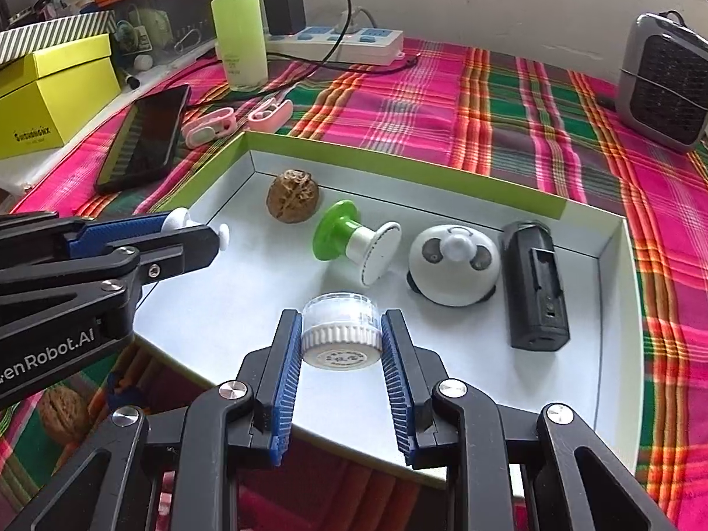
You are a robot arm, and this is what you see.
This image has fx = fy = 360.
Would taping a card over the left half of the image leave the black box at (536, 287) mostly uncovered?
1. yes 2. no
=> 1
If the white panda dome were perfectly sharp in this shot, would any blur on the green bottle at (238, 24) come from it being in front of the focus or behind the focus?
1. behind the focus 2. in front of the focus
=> 1
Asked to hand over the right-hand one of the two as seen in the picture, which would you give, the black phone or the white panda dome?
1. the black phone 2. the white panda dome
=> 2
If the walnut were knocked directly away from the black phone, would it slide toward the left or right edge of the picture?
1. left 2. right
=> 2
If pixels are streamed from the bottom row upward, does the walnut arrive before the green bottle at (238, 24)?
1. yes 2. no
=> 1
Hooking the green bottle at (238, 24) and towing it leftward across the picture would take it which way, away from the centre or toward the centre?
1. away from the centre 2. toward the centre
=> 1
